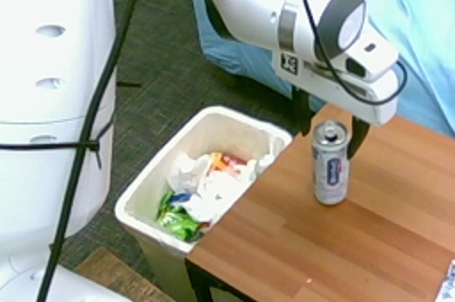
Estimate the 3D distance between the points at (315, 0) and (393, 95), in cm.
21.0
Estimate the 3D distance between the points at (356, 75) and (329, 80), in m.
0.070
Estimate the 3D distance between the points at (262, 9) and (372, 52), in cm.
17.6
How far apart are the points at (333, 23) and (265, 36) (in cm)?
8.5
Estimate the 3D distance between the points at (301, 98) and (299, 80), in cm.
3.9
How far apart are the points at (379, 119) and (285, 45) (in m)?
0.197
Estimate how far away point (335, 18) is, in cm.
79.2
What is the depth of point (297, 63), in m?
1.003
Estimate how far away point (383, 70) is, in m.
0.911
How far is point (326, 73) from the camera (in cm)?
97.9
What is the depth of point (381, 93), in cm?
92.1
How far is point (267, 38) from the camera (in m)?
0.824
